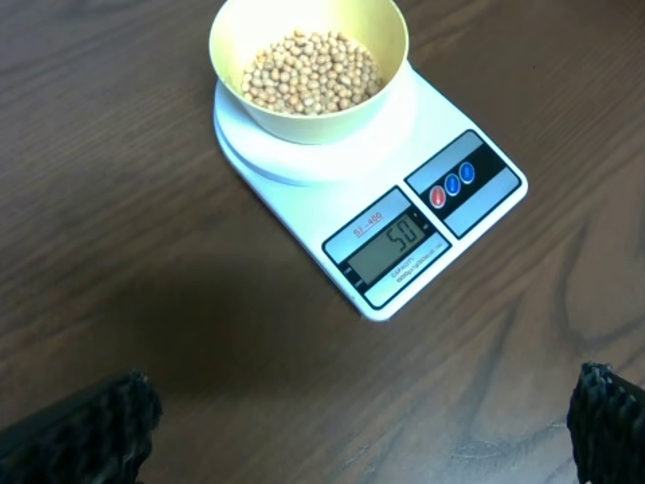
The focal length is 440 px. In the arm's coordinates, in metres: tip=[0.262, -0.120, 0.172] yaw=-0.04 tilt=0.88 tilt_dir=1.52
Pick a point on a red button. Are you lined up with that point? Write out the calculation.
Red button: at (437, 192)
Spot straight below the gripper: (357, 423)
Offset right in the picture ≈ 0.050 m
Offset up in the picture ≈ 0.144 m
Picture right, in the arm's axes = (cos(yaw), sin(yaw)) = (cos(-0.04), sin(-0.04)) = (0.999, -0.040)
Picture up, in the arm's axes = (-sin(yaw), cos(yaw)) = (0.040, 0.999)
Move = offset right × picture right + offset up × picture up = 0.050 × (0.999, -0.040) + 0.144 × (0.040, 0.999) = (0.056, 0.142) m
Target = tip + move = (0.262, -0.120) + (0.056, 0.142) = (0.318, 0.022) m
Distance to move = √(0.056² + 0.142²) = 0.153 m
Lined up (within 0.02 m)? 0.153 ≥ 0.02, so no
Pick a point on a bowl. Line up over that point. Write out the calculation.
Bowl: at (254, 22)
Spot straight below the gripper: (357, 423)
Offset right in the picture ≈ -0.073 m
Offset up in the picture ≈ 0.237 m
Picture right, in the arm's axes = (cos(yaw), sin(yaw)) = (cos(-0.04), sin(-0.04)) = (0.999, -0.040)
Picture up, in the arm's axes = (-sin(yaw), cos(yaw)) = (0.040, 0.999)
Move = offset right × picture right + offset up × picture up = -0.073 × (0.999, -0.040) + 0.237 × (0.040, 0.999) = (-0.063, 0.240) m
Target = tip + move = (0.262, -0.120) + (-0.063, 0.240) = (0.199, 0.120) m
Distance to move = √((-0.063)² + 0.240²) = 0.248 m
Already lined up (within 0.02 m)? 0.248 ≥ 0.02, so no
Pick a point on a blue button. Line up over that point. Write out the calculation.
Blue button: at (466, 168)
Spot straight below the gripper: (357, 423)
Offset right in the picture ≈ 0.071 m
Offset up in the picture ≈ 0.164 m
Picture right, in the arm's axes = (cos(yaw), sin(yaw)) = (cos(-0.04), sin(-0.04)) = (0.999, -0.040)
Picture up, in the arm's axes = (-sin(yaw), cos(yaw)) = (0.040, 0.999)
Move = offset right × picture right + offset up × picture up = 0.071 × (0.999, -0.040) + 0.164 × (0.040, 0.999) = (0.077, 0.161) m
Target = tip + move = (0.262, -0.120) + (0.077, 0.161) = (0.339, 0.041) m
Distance to move = √(0.077² + 0.161²) = 0.178 m
Already lined up (within 0.02 m)? 0.178 ≥ 0.02, so no
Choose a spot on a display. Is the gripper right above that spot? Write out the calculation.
Display: at (398, 239)
Spot straight below the gripper: (357, 423)
Offset right in the picture ≈ 0.024 m
Offset up in the picture ≈ 0.110 m
Picture right, in the arm's axes = (cos(yaw), sin(yaw)) = (cos(-0.04), sin(-0.04)) = (0.999, -0.040)
Picture up, in the arm's axes = (-sin(yaw), cos(yaw)) = (0.040, 0.999)
Move = offset right × picture right + offset up × picture up = 0.024 × (0.999, -0.040) + 0.110 × (0.040, 0.999) = (0.028, 0.109) m
Target = tip + move = (0.262, -0.120) + (0.028, 0.109) = (0.290, -0.011) m
Distance to move = √(0.028² + 0.109²) = 0.113 m
Lined up (within 0.02 m)? 0.113 ≥ 0.02, so no
